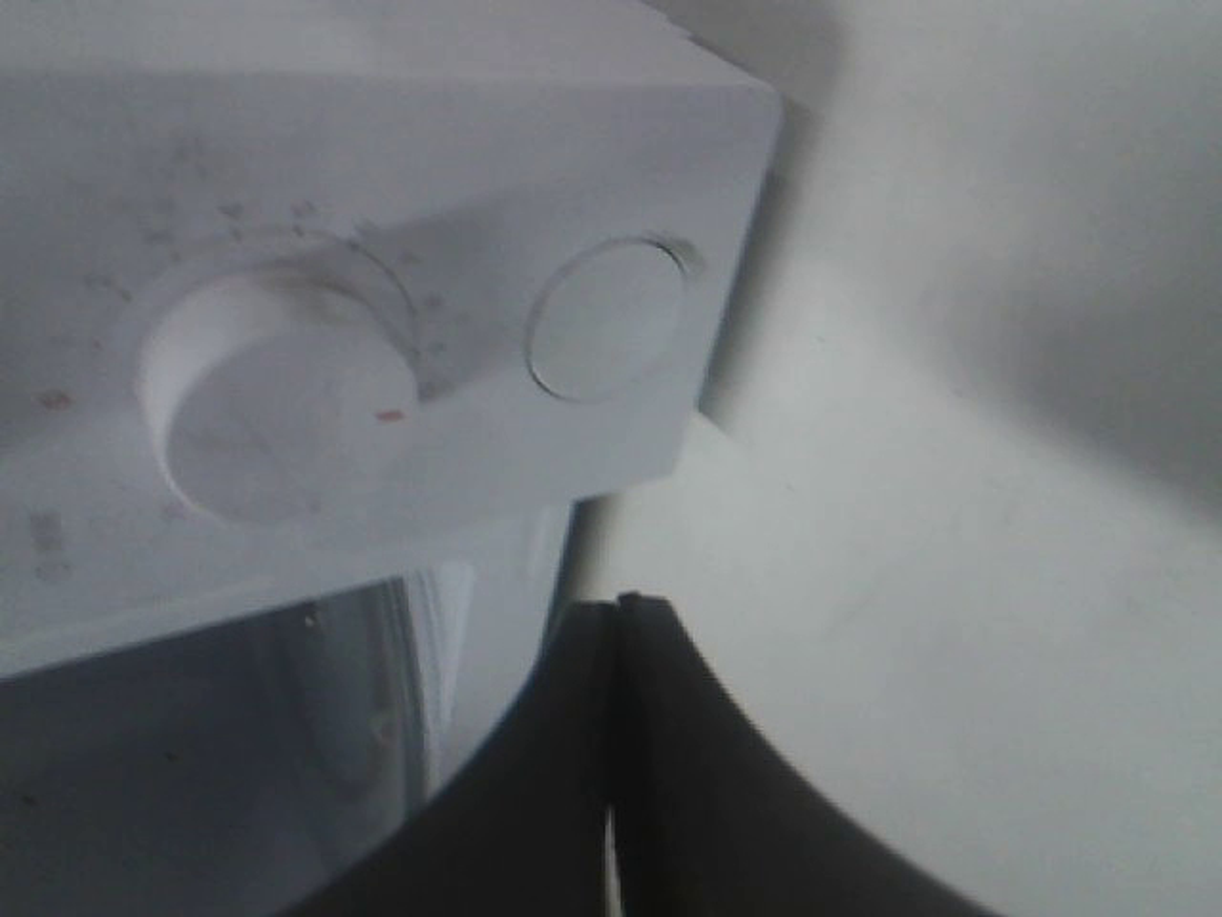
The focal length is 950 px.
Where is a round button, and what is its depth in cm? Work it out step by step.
Position in the image: (604, 318)
Opposite edges: (533, 378), (678, 260)
Size in the image = √((678 − 533)² + (378 − 260)²) = 187 px
Real size ≈ 3.6 cm
Distance from the camera = focal length × real size / size in the image = 950 × 3.6 / 187 = 18.3 cm
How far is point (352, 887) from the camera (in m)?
0.06
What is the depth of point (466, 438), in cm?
17.9
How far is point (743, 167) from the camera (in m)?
0.18
